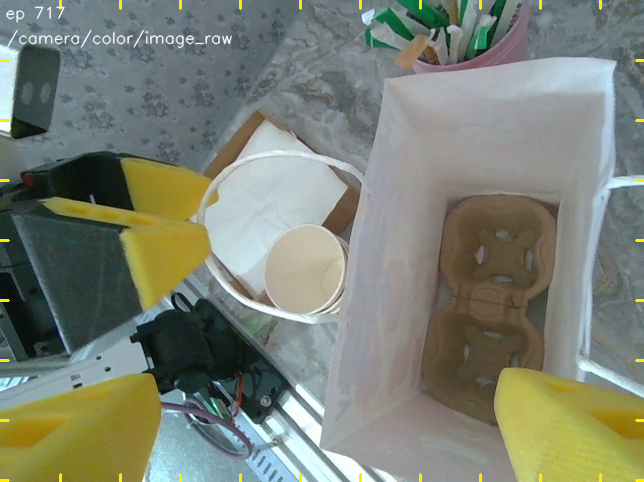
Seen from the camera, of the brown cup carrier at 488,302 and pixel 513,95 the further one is the brown cup carrier at 488,302.
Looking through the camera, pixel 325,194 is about 0.518 m away.
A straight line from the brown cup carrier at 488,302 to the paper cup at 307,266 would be 0.178 m long.
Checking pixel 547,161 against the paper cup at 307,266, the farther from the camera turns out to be the paper cup at 307,266.
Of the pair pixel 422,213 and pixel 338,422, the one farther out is pixel 422,213.
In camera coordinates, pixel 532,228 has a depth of 0.385 m.
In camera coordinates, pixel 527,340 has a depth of 0.366 m.
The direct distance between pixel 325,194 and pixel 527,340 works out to 0.288 m.
